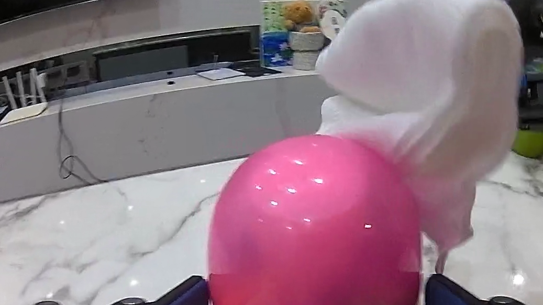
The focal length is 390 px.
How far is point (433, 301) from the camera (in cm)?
12.3
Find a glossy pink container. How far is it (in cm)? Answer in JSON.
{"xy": [316, 251], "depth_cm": 10.2}
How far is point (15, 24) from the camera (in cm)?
114.0
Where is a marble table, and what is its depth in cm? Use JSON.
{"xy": [30, 236], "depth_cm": 34.0}
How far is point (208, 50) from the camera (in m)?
1.59
